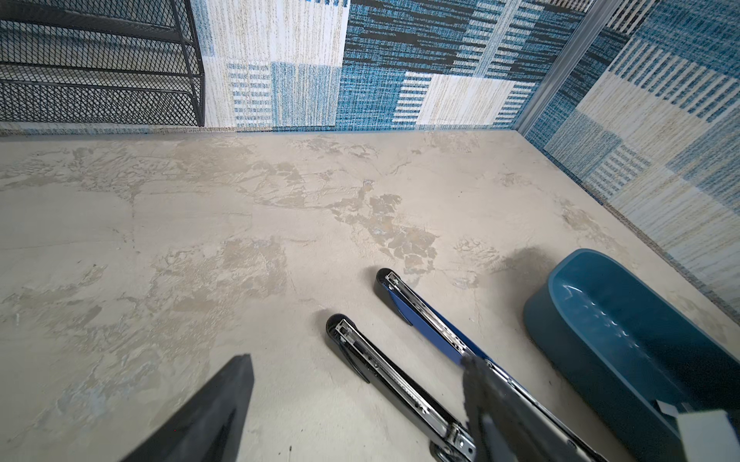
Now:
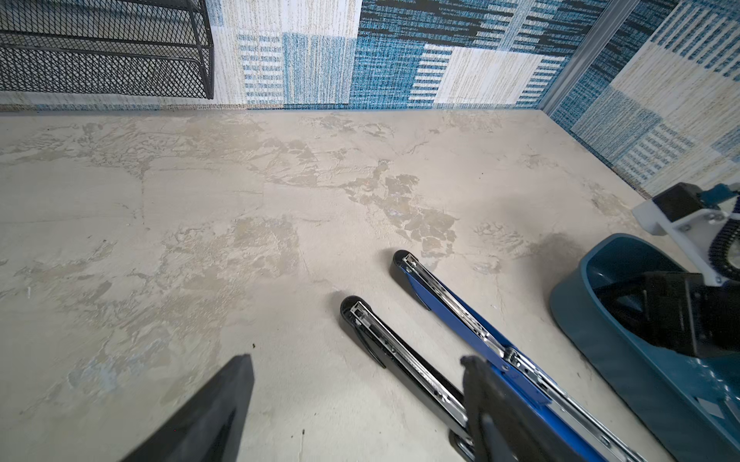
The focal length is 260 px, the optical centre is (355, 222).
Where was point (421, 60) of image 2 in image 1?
[403, 86]
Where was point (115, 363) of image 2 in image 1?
[104, 387]
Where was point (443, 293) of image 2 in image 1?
[423, 309]
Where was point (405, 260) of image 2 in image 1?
[387, 278]
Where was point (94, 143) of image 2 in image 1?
[84, 168]
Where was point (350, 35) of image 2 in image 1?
[335, 64]
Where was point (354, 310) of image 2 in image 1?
[339, 327]
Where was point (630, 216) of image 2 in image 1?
[597, 230]
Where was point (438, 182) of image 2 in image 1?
[420, 201]
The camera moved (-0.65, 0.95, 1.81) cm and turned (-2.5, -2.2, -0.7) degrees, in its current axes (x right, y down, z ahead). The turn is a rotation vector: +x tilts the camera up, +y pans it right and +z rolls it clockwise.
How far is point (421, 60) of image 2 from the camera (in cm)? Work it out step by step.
Same point in image 1: (403, 86)
Lens distortion: small, but non-square pixels can throw off triangulation
Depth ≈ 52.4 cm
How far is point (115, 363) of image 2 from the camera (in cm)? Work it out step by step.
Same point in image 1: (104, 387)
Lens distortion: small, but non-square pixels can throw off triangulation
Depth ≈ 21.3 cm
